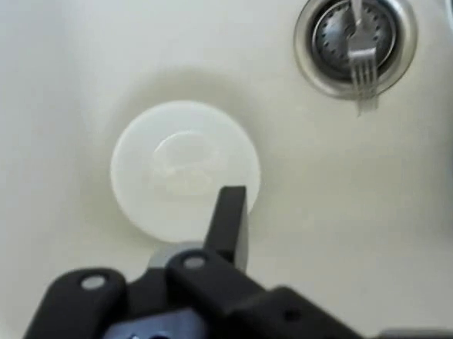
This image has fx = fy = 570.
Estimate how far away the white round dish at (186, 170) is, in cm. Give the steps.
Actual size ≈ 13.7 cm
Opposite edges: (120, 205), (246, 132)
Size in the image = sqrt((246 - 120)^2 + (205 - 132)^2) = 146 px
Distance = focal length * actual size / size in the image = 570 * 13.7 / 146 = 53.5 cm
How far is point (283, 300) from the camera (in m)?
0.096
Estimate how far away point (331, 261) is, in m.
0.591
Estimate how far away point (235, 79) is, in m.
0.532
